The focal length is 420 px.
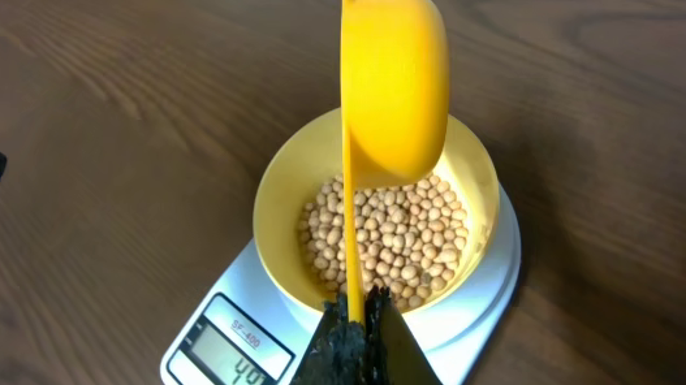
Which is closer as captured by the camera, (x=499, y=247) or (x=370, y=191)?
(x=499, y=247)

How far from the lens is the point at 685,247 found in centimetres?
23.5

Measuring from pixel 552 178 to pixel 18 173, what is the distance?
462mm

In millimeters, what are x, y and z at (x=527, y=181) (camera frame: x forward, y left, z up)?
(277, -122, 7)

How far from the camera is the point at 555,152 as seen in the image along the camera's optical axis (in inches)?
11.10

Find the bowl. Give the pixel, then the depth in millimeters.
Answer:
(277, 207), 230 millimeters

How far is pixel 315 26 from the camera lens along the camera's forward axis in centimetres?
40.5

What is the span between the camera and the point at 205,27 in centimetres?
44.7

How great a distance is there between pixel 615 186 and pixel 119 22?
1.735 ft

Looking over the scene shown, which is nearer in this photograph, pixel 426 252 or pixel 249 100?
pixel 426 252

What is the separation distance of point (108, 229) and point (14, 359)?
0.352 feet

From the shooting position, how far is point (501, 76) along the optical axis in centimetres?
32.4

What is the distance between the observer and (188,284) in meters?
0.301

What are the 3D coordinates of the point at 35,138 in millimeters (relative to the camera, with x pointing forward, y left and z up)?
(422, 307, 54)

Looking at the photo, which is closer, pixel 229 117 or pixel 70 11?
pixel 229 117

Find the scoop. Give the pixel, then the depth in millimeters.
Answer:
(392, 83), 116 millimeters

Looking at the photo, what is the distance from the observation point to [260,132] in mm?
355

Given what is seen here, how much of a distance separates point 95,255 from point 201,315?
130 mm

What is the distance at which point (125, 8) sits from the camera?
0.505m
